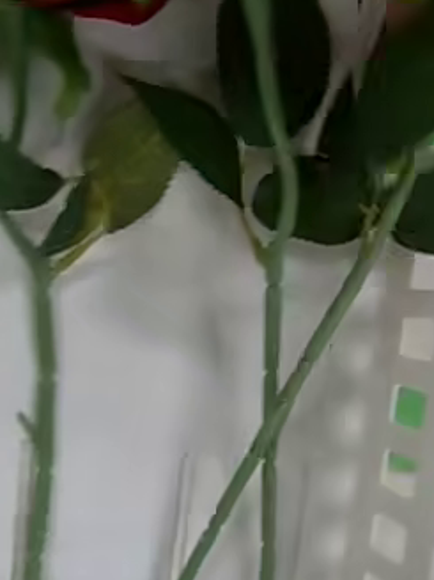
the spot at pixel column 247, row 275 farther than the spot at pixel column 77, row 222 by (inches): 1.4
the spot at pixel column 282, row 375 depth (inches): 10.4
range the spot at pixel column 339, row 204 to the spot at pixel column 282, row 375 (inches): 2.6
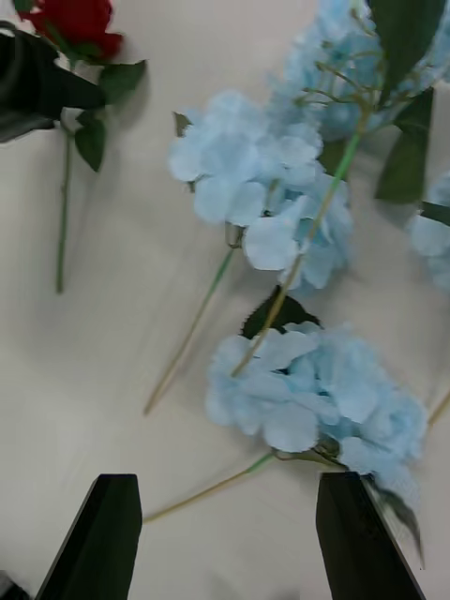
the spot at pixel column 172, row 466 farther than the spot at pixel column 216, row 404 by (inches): 2.5
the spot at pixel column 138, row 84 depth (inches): 15.5
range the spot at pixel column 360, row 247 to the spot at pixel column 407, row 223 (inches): 1.6
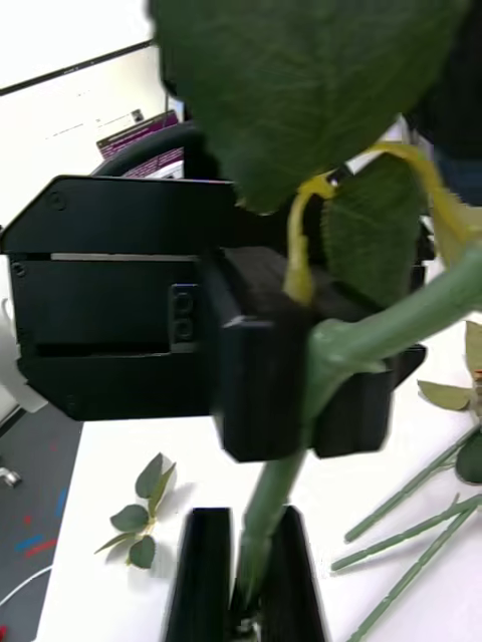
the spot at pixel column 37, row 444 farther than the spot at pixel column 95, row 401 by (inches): 77.3
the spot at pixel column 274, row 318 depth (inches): 2.0
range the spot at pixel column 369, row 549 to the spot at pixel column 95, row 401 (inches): 11.7
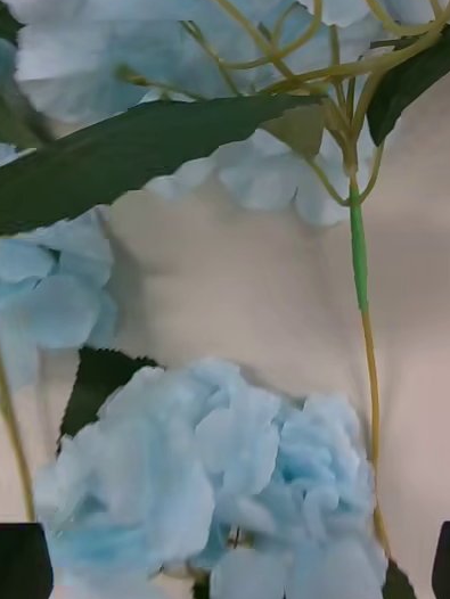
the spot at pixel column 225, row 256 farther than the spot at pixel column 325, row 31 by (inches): 4.0
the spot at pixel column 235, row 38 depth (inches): 4.6
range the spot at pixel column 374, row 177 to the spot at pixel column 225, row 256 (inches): 2.9
